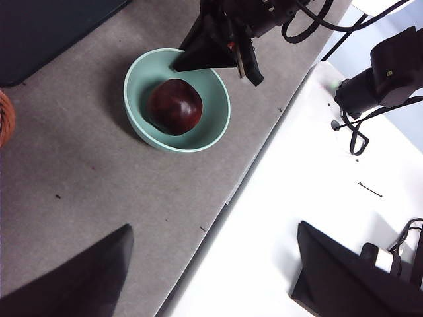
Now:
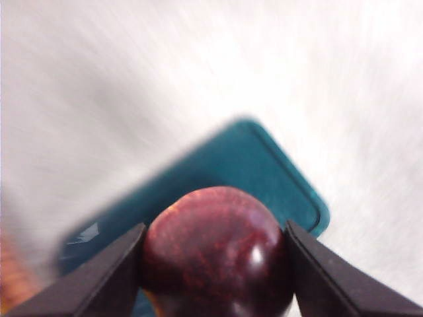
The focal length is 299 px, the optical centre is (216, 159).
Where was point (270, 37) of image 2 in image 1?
out of view
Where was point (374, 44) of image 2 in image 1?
out of view
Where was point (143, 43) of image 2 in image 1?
out of view
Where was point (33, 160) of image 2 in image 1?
out of view
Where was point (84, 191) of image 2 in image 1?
out of view
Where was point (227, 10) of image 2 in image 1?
out of view
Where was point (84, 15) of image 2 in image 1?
out of view
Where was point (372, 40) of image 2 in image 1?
out of view
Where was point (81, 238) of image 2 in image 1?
out of view
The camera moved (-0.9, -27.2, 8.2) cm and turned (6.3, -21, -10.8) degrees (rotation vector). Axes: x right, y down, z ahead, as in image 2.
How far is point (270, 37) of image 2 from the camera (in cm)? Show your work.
Match in image 1: out of view, so can't triangulate
Depth by eye: about 41.5 cm
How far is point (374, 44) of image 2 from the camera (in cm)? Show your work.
Match in image 1: out of view, so can't triangulate
Depth by eye: about 44.0 cm
